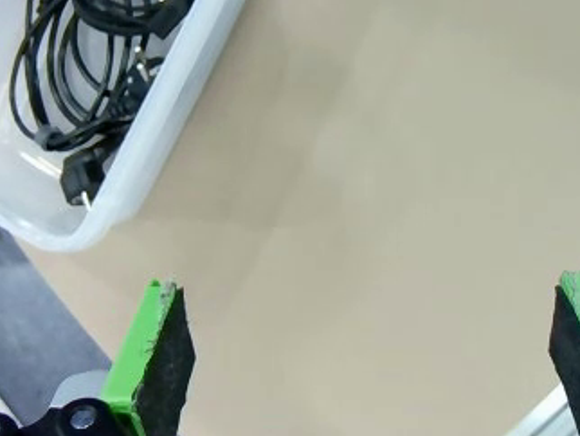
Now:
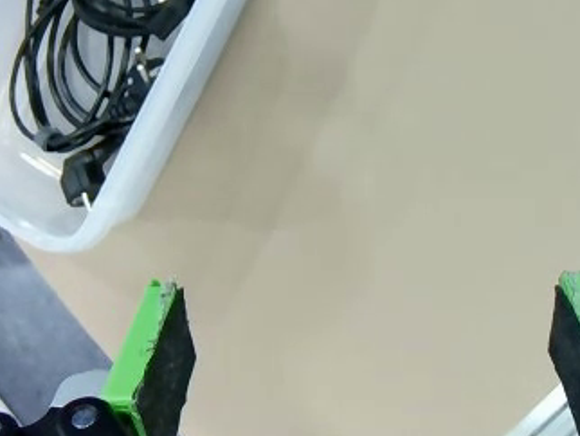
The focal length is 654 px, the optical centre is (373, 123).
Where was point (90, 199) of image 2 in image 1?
[90, 198]
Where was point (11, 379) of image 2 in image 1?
[11, 379]
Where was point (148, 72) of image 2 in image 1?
[148, 71]
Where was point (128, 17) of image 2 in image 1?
[128, 16]
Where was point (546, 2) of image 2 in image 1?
[547, 1]
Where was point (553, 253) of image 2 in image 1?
[554, 252]
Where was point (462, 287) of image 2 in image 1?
[462, 286]
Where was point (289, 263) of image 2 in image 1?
[289, 263]
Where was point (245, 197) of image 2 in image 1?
[245, 196]
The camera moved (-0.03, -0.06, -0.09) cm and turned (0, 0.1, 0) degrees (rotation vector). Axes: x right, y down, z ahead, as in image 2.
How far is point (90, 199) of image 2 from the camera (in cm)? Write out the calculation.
In image 1: (90, 198)
Lens distortion: too large to triangulate
Estimated depth ≈ 48.1 cm
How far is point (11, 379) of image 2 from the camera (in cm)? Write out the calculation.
In image 1: (11, 379)
Lens distortion: too large to triangulate
Estimated depth ≈ 141.5 cm
